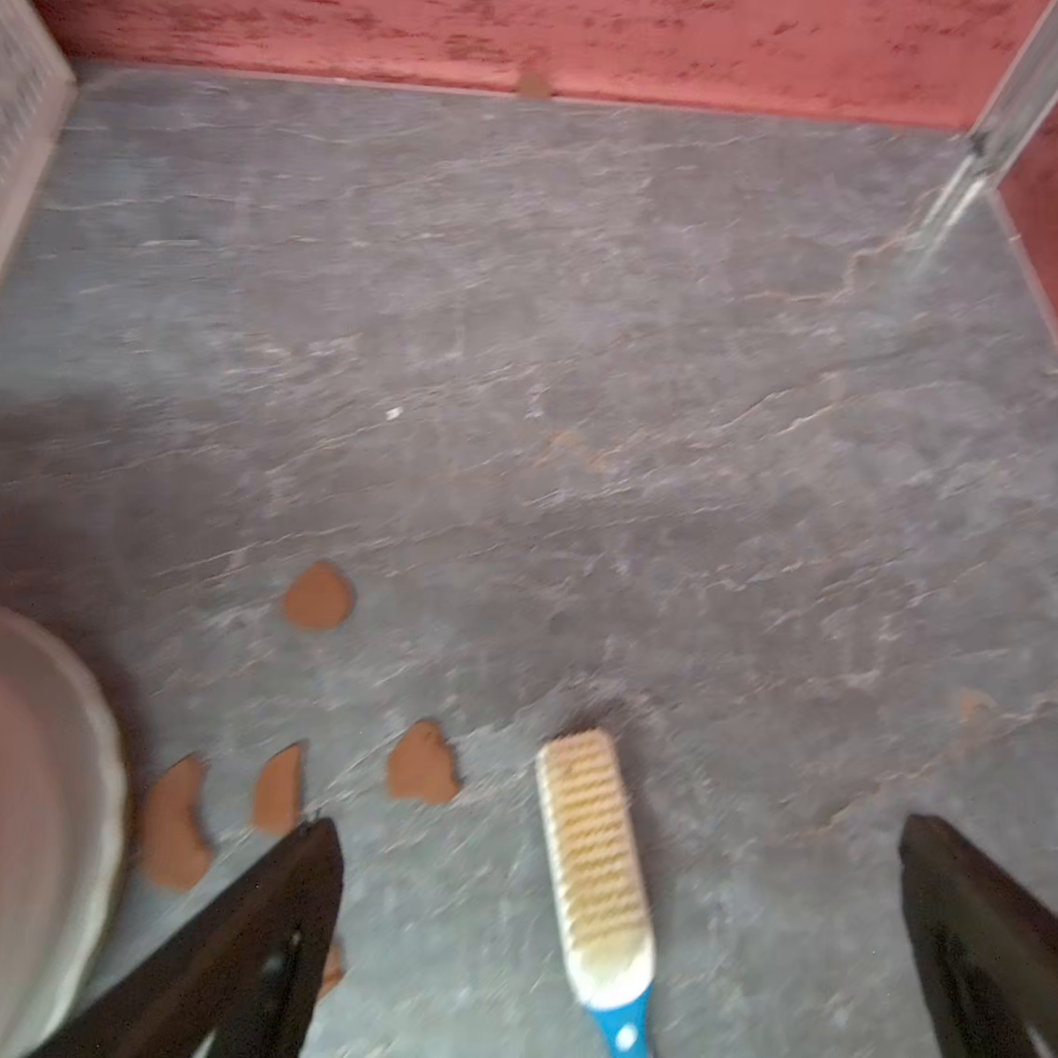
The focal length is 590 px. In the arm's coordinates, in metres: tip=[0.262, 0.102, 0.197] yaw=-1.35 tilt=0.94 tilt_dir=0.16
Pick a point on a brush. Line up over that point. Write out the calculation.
Brush: at (596, 862)
Going straight down, the gripper lands at: (590, 853)
Offset right in the image ≈ 0.002 m
Offset up in the image ≈ -0.003 m
Image right, in the arm's axes = (cos(yaw), sin(yaw)) = (cos(-1.35), sin(-1.35)) = (0.219, -0.976)
Image up, in the arm's axes = (-sin(yaw), cos(yaw)) = (0.976, 0.219)
Move = offset right × image right + offset up × image up = 0.002 × (0.219, -0.976) + (-0.003) × (0.976, 0.219) = (-0.002, -0.003) m
Goal = tip + move = (0.262, 0.102) + (-0.002, -0.003) = (0.260, 0.099) m
Distance to move = √((-0.002)² + (-0.003)²) = 0.004 m
Lined up already (within 0.02 m)? 0.004 < 0.02, so yes
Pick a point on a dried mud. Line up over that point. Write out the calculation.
Dried mud: at (424, 762)
Going straight down, the gripper lands at: (590, 853)
Offset right in the image ≈ -0.075 m
Offset up in the image ≈ 0.033 m
Image right, in the arm's axes = (cos(yaw), sin(yaw)) = (cos(-1.35), sin(-1.35)) = (0.219, -0.976)
Image up, in the arm's axes = (-sin(yaw), cos(yaw)) = (0.976, 0.219)
Move = offset right × image right + offset up × image up = -0.075 × (0.219, -0.976) + 0.033 × (0.976, 0.219) = (0.016, 0.080) m
Goal = tip + move = (0.262, 0.102) + (0.016, 0.080) = (0.278, 0.182) m
Distance to move = √(0.016² + 0.080²) = 0.082 m
Lined up already (within 0.02 m)? 0.082 ≥ 0.02, so no
